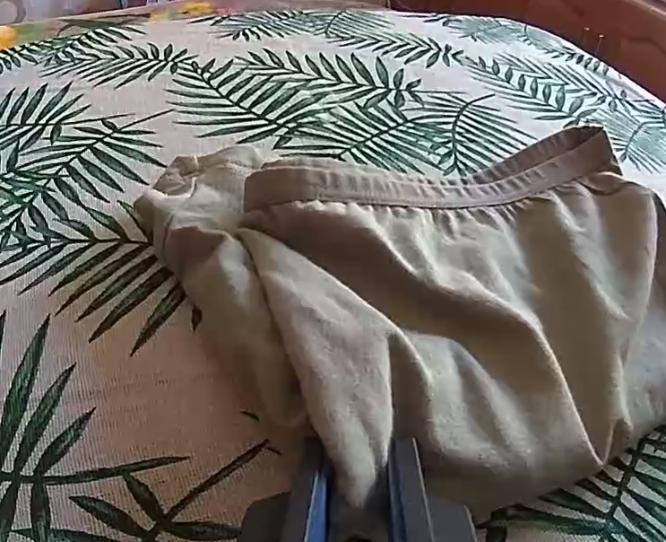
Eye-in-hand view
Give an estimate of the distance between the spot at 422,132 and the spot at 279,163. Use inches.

4.9

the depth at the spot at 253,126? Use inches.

10.8

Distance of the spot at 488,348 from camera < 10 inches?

yes

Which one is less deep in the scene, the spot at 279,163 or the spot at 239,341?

spot at 239,341

